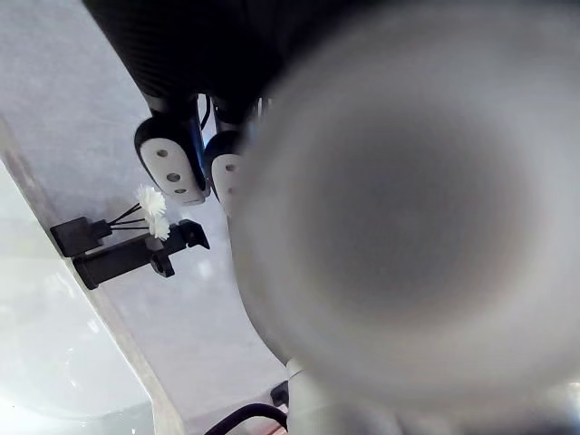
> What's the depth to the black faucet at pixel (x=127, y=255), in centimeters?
About 39.6 cm from the camera.
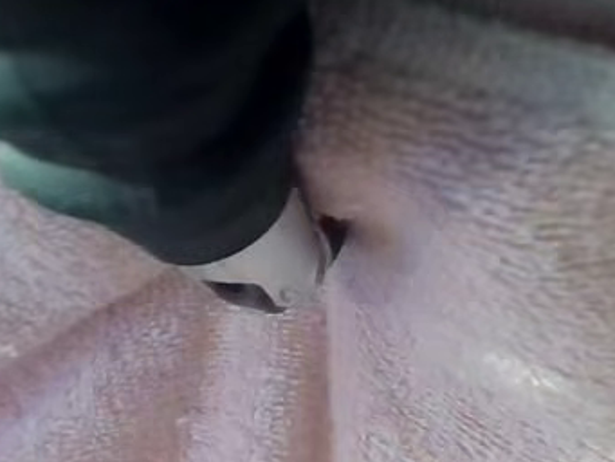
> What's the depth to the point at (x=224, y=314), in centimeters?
About 10.3 cm from the camera.
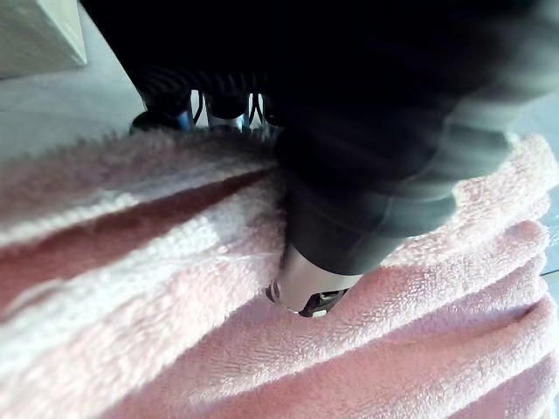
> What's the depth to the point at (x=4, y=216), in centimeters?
About 9.6 cm from the camera.
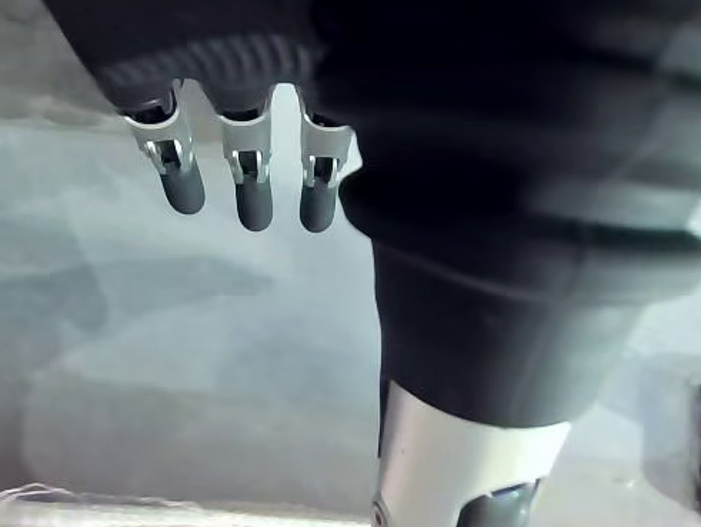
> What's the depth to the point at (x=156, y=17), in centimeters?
About 7.5 cm from the camera.
